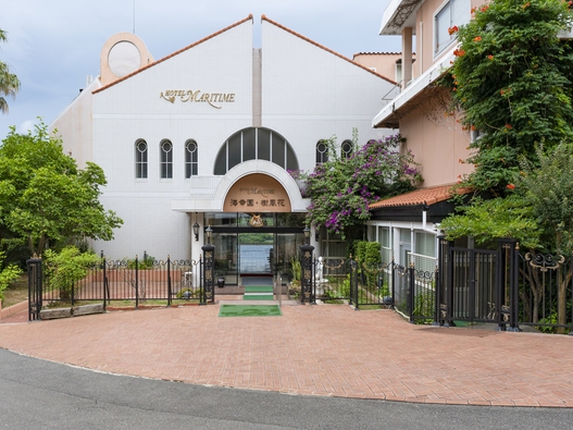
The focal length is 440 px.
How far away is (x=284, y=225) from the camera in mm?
19614

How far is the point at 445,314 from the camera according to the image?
10071 mm

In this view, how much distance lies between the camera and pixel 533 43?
10078 mm

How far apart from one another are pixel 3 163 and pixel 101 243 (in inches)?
241

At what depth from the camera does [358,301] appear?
1310 cm

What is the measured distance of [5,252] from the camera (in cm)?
1691

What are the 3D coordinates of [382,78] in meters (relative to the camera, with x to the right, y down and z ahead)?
(4.54, -6.48, 21.14)

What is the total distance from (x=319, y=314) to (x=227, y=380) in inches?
219

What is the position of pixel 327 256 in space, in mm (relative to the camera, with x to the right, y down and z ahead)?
(1818, 1819, 19933)

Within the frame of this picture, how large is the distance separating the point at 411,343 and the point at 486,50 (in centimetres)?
668

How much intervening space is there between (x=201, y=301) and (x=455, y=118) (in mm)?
9428

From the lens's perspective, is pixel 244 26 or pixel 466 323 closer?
pixel 466 323

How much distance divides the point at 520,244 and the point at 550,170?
1.59 m

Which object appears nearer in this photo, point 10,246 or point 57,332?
point 57,332

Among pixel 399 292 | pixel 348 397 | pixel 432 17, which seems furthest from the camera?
pixel 432 17

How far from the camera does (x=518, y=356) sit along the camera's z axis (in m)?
7.61

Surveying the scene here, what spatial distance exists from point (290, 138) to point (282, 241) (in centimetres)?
498

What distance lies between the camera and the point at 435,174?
14.9 metres

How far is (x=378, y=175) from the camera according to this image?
675 inches

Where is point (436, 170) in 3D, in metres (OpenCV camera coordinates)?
(4.90, -1.47, 14.76)

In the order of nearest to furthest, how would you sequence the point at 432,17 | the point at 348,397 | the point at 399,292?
the point at 348,397
the point at 399,292
the point at 432,17

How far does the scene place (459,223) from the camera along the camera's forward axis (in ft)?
31.6

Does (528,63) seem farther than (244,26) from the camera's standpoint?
No
